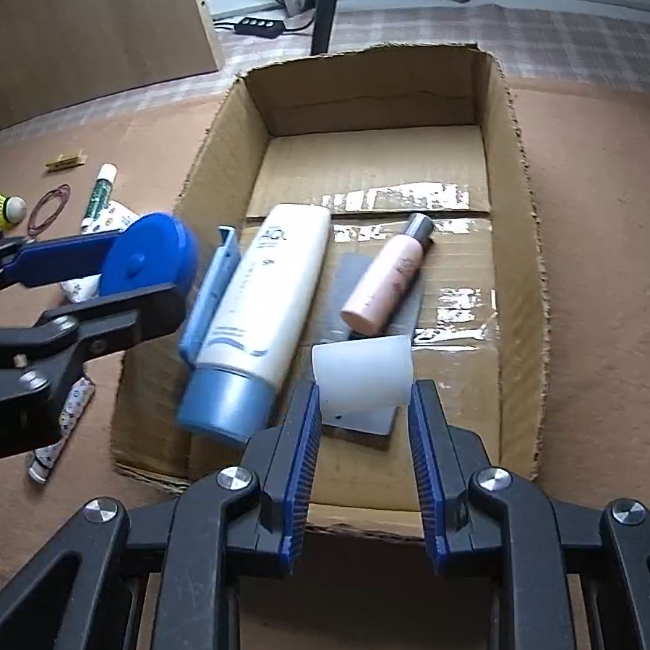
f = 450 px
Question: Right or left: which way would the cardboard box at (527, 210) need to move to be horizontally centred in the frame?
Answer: Left

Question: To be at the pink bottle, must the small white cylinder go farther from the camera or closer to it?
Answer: Farther

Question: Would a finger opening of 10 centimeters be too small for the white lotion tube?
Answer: No

